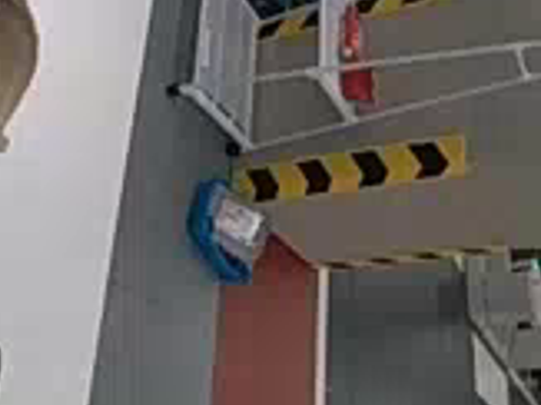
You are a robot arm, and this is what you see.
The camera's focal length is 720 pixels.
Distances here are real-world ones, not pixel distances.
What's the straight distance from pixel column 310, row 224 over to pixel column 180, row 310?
0.73 m.
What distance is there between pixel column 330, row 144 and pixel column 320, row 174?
0.10 m.
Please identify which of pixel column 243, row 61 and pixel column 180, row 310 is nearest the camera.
Pixel column 180, row 310.
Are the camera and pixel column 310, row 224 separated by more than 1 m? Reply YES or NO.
YES.
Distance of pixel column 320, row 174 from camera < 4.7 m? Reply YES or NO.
YES.
